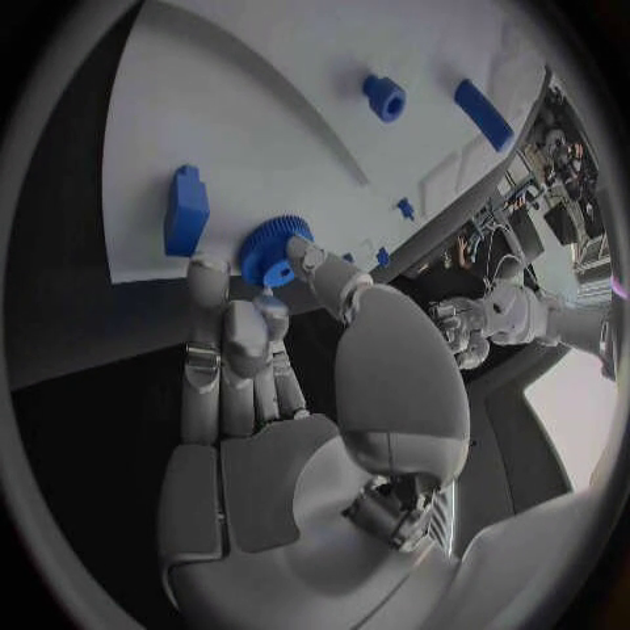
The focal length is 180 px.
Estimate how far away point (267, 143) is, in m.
0.065
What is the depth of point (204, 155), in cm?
5.4
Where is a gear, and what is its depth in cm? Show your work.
Location: (269, 251)
Endpoints: (255, 285), (291, 215)
Size in the image = √((291 - 255)² + (285 - 215)²) = 79 px
Physical size ≈ 5.1 cm
Depth = focal length · physical size / size in the image = 180 · 5.1 / 79 = 11.6 cm
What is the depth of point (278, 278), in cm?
13.5
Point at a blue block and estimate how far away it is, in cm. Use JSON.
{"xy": [188, 211], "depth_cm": 4.7}
